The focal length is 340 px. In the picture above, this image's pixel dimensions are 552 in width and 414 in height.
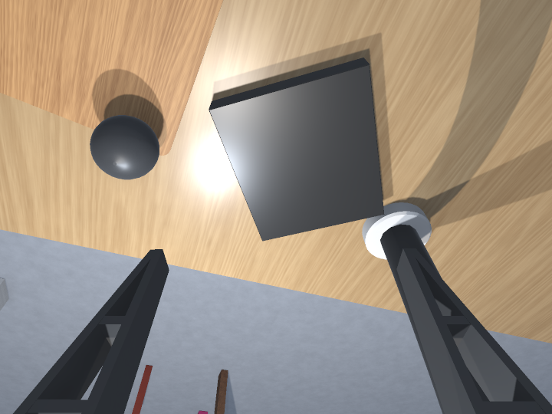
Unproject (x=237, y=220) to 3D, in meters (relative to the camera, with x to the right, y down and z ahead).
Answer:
(-0.053, 0.018, 0.462)

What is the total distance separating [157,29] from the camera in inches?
12.46

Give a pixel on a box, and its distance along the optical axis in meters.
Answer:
(305, 149), 0.370 meters

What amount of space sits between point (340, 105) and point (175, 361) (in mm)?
2068

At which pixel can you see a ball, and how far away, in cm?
(124,147), 32.2 cm

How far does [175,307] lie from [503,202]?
1.571 m

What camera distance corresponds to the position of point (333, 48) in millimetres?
332

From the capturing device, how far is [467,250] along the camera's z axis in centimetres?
50.8

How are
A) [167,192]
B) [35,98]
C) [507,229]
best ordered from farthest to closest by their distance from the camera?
[507,229], [167,192], [35,98]

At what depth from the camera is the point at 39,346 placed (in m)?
1.874

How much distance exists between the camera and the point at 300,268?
524mm

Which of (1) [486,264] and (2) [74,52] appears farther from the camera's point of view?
(1) [486,264]

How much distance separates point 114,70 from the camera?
33.8cm

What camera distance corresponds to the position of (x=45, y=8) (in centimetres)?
30.4

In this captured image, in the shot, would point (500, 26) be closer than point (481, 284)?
Yes

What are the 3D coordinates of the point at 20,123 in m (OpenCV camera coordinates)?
(-0.283, -0.092, 0.371)

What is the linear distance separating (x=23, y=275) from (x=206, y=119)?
1.626 meters

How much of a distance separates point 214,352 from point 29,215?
1724 millimetres

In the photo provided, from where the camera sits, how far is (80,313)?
5.587 ft
